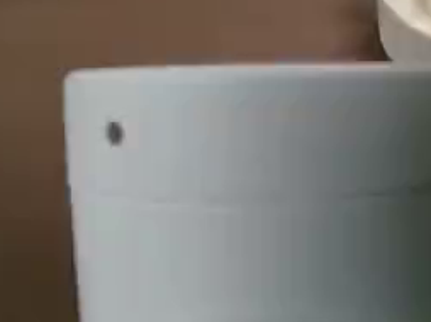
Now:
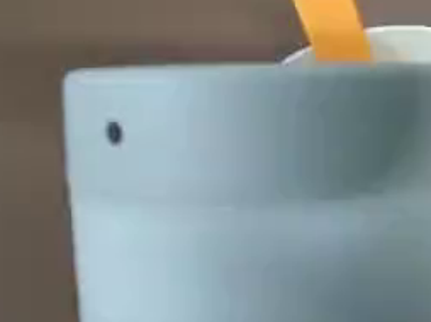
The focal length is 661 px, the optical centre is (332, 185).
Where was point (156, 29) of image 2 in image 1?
out of view
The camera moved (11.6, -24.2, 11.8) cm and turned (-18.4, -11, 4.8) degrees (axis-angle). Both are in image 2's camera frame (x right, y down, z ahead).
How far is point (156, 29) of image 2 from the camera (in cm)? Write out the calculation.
Match in image 1: out of view, so can't triangulate
Depth ≈ 26.8 cm
